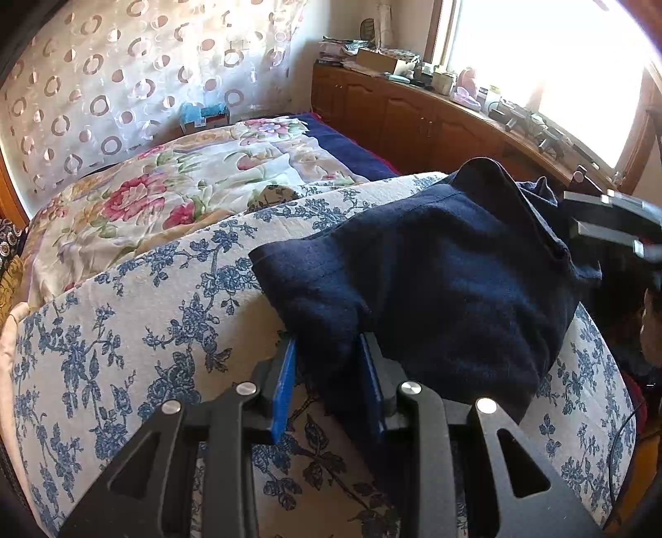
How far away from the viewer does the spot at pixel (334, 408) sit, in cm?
Approximately 10.8 cm.
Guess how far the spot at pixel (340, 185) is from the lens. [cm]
I'd estimate 70.5 cm.
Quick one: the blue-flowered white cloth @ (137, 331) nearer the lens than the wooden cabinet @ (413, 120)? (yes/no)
yes
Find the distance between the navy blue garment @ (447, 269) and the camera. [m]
About 0.125 m.
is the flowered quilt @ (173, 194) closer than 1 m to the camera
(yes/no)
yes
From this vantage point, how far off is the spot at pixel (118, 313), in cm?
It's roughly 12.5 cm from the lens.
